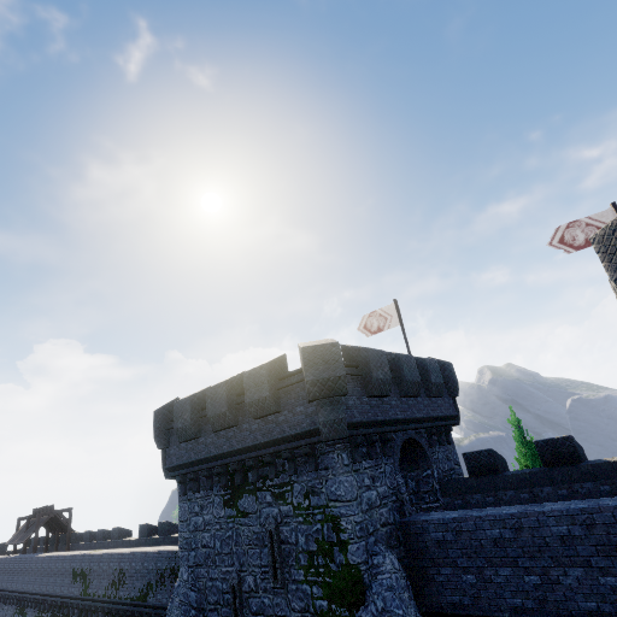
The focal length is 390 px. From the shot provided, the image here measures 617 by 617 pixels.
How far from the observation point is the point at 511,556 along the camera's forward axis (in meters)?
11.7

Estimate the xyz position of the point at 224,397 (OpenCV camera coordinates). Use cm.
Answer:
(-338, 361, 1594)

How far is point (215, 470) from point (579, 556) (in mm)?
12994

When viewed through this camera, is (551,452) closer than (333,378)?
No

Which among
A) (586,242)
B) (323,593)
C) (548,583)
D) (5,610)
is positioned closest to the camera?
(548,583)

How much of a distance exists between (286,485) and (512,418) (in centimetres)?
1462

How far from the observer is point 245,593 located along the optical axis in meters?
14.7

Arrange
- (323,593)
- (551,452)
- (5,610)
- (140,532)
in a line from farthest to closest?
(5,610), (140,532), (551,452), (323,593)

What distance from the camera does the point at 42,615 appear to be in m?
33.1

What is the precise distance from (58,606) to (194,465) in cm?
2542

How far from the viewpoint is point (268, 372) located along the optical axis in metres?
14.6

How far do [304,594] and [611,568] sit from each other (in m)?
8.79

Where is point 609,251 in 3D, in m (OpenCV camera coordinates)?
(6.88, -1.29, 8.63)

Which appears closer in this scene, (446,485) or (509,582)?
(509,582)

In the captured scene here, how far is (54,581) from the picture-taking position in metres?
31.6

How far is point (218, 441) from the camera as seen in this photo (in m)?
16.5

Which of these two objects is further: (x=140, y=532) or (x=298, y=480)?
(x=140, y=532)

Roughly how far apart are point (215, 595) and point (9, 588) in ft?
118

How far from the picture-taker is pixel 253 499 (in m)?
15.2

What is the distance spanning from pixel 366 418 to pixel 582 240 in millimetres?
12440

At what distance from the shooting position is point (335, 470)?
13065mm

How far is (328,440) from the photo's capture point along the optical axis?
12909 mm

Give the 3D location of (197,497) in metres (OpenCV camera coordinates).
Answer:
(-4.89, 8.31, 17.57)
